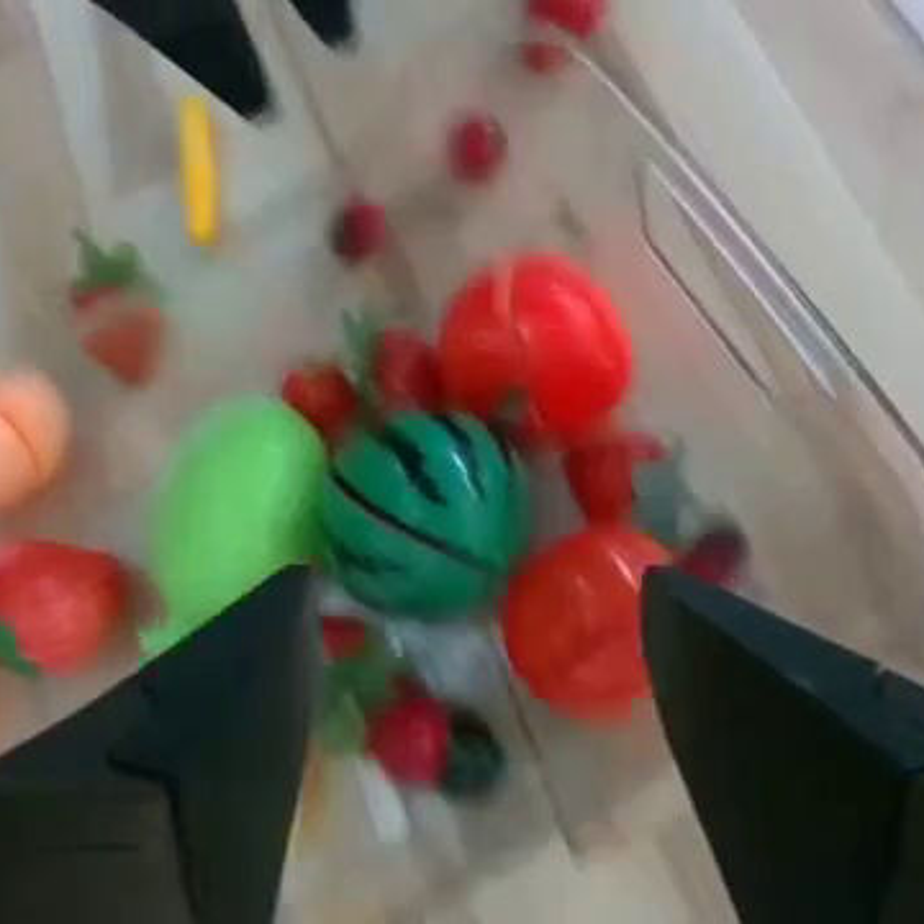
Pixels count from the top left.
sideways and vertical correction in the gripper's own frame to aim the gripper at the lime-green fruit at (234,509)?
0.066 m to the left, 0.043 m down.
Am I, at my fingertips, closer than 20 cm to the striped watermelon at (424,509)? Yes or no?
yes
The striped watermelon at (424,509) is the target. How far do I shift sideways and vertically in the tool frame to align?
0.011 m to the left, 0.032 m down.
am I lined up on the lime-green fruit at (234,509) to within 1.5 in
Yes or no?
no
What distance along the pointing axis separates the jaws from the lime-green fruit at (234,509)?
About 0.128 m.
